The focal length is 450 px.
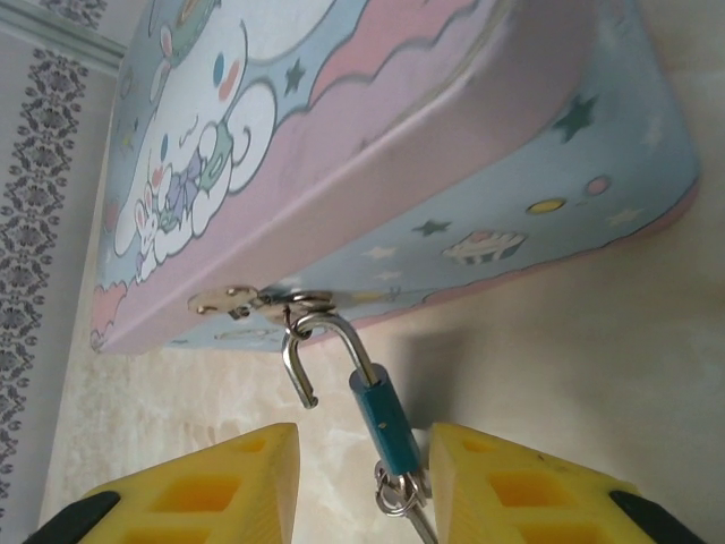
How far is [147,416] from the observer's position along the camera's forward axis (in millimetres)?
325

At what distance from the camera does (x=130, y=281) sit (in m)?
0.13

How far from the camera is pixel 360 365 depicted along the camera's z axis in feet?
0.38

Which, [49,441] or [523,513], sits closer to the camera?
[523,513]

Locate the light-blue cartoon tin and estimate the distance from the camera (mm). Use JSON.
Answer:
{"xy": [374, 125], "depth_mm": 56}

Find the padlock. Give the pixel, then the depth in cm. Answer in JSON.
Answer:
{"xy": [385, 414], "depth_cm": 11.8}

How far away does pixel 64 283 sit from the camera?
65.6 cm

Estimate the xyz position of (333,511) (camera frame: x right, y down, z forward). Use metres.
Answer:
(-0.010, 0.084, 0.158)

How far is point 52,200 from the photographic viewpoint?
653 mm

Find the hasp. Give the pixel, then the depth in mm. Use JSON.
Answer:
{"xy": [244, 300], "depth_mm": 103}

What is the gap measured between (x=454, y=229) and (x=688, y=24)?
0.239ft

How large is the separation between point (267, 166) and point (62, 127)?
30.04 inches

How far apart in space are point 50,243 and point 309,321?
70.2 cm

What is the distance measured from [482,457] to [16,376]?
75.1 centimetres

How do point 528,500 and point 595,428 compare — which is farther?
point 595,428

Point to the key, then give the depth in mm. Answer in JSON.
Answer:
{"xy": [399, 499], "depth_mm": 129}

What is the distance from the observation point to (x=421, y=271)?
10.3 cm

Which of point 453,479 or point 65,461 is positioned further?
point 65,461

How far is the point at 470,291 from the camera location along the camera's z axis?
0.13 m

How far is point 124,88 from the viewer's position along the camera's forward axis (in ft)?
0.56

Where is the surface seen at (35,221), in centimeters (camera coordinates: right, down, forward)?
(-47.5, -8.0, 64.0)
